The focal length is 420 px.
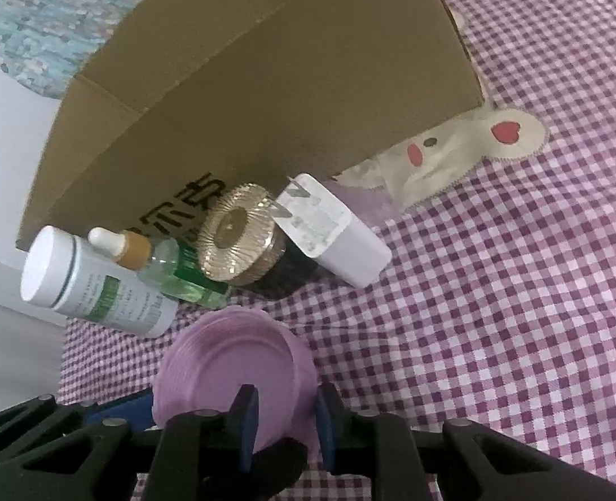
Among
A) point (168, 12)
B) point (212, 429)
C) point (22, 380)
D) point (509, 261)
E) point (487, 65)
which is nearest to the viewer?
point (212, 429)

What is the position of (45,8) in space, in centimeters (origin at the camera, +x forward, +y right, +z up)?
(76.2, -63.0, 62.1)

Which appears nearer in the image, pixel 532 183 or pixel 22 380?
pixel 532 183

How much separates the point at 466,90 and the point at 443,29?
0.043 meters

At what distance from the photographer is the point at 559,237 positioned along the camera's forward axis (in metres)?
0.159

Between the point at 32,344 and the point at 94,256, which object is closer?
the point at 94,256

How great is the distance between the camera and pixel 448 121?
0.706ft

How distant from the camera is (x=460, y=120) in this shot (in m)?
0.211

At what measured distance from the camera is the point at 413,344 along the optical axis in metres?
0.181

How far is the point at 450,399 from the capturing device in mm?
161

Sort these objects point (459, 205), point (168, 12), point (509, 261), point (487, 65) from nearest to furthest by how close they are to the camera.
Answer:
point (509, 261) < point (459, 205) < point (487, 65) < point (168, 12)

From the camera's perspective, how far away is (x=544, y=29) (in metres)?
0.199

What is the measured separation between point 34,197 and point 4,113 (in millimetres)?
833

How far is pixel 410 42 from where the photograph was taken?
0.170 m

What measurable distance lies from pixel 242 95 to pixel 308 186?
53 millimetres

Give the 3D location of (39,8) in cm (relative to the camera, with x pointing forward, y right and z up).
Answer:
(75.7, -64.5, 62.3)

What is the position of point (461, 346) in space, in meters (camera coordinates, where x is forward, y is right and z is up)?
(0.168, 0.066, -0.040)

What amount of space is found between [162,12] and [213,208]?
227 millimetres

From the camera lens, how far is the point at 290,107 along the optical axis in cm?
19.6

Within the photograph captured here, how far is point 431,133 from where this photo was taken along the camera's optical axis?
0.719ft

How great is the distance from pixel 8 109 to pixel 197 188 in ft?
3.180

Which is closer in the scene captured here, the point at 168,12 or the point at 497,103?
the point at 497,103

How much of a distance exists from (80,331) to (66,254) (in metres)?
0.182
